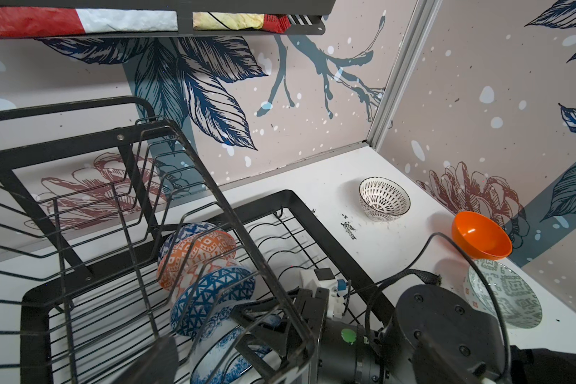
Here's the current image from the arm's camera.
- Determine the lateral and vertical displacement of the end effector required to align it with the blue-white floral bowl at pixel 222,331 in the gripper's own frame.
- 7.6 cm left and 14.2 cm down
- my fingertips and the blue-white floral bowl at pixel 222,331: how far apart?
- 20.1 cm
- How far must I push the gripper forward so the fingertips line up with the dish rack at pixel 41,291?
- 18.7 cm
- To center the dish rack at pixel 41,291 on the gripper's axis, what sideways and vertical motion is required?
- 33.8 cm left and 15.1 cm down
